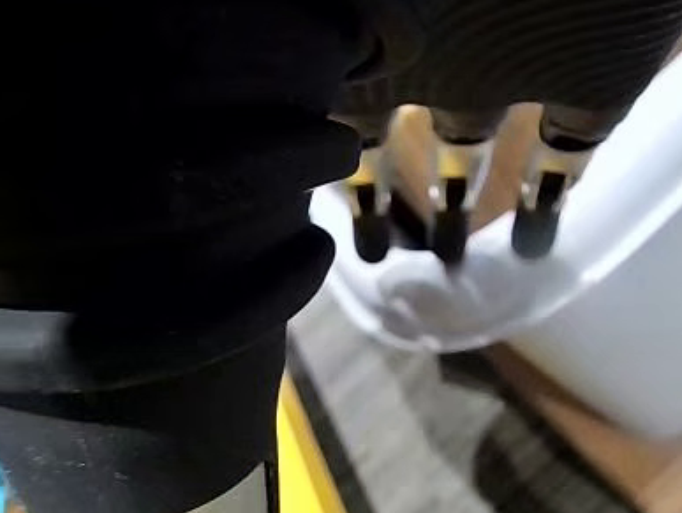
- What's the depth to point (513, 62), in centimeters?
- 9.0 cm.
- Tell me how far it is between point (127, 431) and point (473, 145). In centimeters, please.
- 10.0 cm.
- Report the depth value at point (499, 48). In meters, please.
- 0.087 m.
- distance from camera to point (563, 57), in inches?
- 3.5 in.
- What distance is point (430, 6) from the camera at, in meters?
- 0.074 m.
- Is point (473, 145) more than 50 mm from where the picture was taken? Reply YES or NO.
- YES.
